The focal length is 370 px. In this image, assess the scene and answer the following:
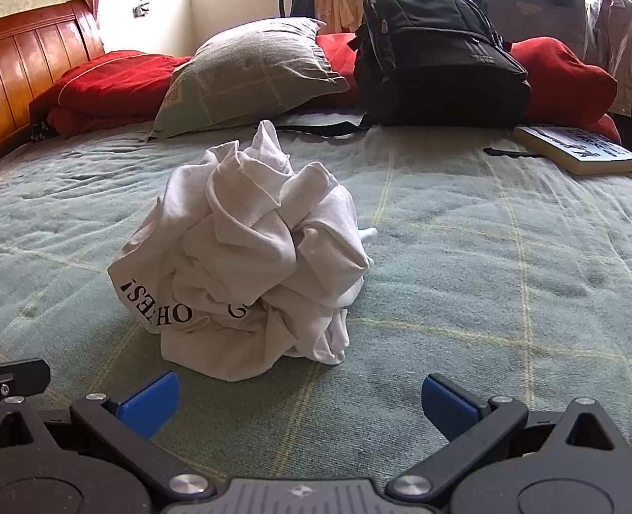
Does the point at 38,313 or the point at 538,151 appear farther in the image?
the point at 538,151

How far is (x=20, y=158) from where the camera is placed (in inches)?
35.56

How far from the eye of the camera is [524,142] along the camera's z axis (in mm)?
657

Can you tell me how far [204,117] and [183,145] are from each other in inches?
4.01

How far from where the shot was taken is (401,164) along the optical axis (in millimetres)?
543

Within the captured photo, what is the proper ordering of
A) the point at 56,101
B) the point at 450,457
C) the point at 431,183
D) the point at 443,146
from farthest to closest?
1. the point at 56,101
2. the point at 443,146
3. the point at 431,183
4. the point at 450,457

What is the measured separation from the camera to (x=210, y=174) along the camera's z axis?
0.869ft

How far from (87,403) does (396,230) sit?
0.349m

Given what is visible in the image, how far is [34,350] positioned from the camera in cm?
27.0

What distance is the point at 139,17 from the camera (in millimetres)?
1779

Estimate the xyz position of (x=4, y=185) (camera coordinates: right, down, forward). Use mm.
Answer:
(-773, -199, 698)

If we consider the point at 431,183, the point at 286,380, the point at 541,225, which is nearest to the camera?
the point at 286,380

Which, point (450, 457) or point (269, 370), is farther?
point (269, 370)

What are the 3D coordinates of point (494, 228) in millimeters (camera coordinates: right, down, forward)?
(198, -34, 390)

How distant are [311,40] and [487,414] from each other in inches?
41.29

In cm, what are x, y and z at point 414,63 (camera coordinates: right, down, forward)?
(17.5, -34.4, 59.4)

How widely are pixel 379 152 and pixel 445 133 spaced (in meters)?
0.173

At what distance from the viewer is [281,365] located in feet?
0.848

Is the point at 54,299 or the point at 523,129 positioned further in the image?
the point at 523,129

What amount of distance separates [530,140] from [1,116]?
1.616 m

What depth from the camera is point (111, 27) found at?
1.572 meters

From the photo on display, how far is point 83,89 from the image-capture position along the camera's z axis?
920mm

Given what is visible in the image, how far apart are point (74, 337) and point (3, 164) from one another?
106.8 centimetres
